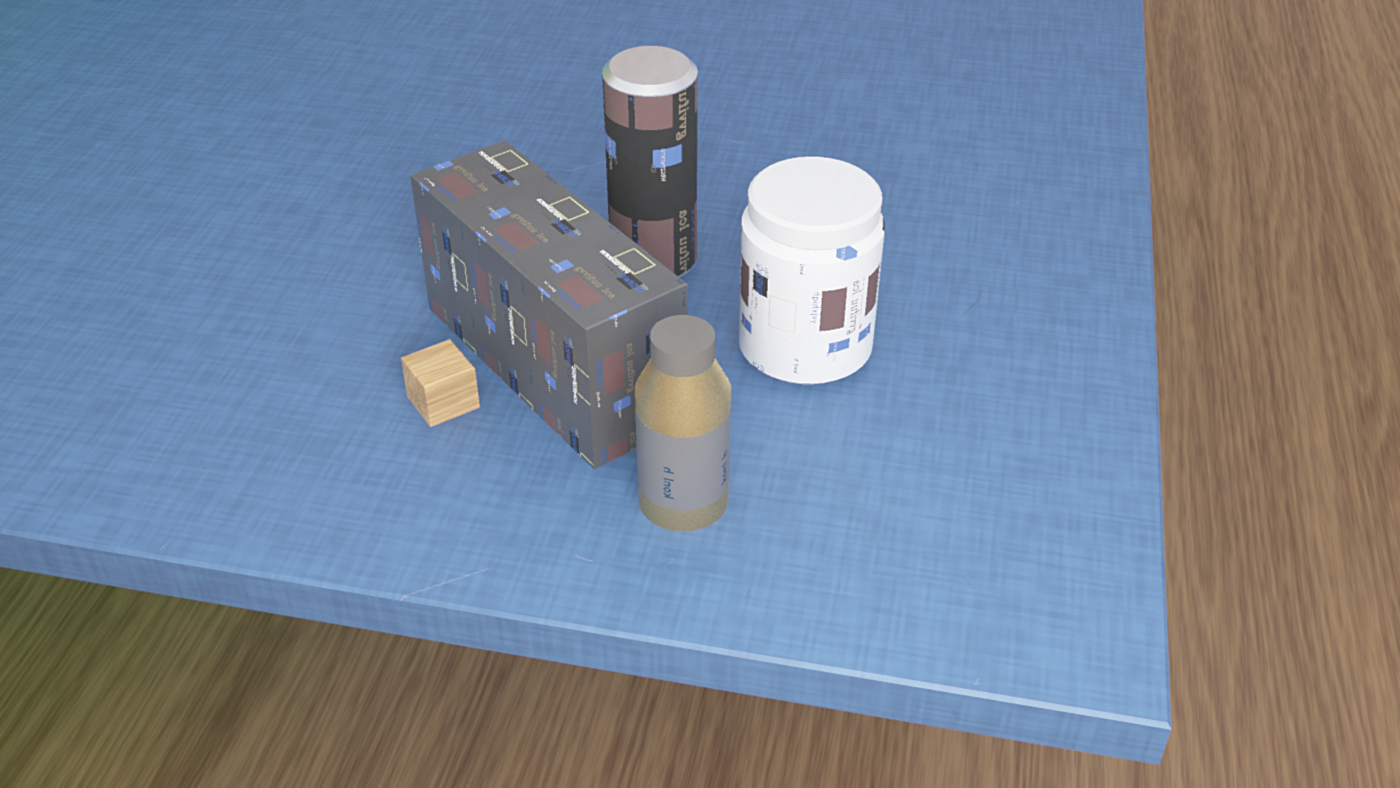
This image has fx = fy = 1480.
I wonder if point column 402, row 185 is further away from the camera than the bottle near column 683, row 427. Yes.
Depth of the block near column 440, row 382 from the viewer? 778 mm.
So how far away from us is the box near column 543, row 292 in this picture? 729 mm.
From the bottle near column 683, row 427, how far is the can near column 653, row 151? 205 mm.
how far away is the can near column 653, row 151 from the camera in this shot 826 mm.
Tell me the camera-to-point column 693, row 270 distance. 901 mm.
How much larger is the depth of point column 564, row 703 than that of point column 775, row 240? 710 mm.
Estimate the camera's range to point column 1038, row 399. 812 mm.
